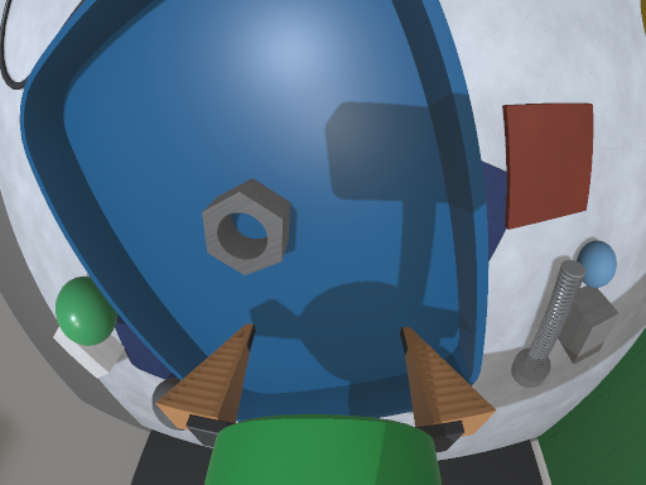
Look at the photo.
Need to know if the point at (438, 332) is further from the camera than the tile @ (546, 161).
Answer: yes
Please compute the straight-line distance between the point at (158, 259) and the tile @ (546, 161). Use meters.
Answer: Looks like 0.243 m.
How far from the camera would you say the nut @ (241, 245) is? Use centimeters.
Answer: 14.0 cm or so.
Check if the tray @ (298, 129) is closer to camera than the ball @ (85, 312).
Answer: yes
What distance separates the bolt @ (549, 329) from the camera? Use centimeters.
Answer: Roughly 15.0 cm from the viewpoint.
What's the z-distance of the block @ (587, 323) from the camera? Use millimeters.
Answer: Approximately 134 mm.
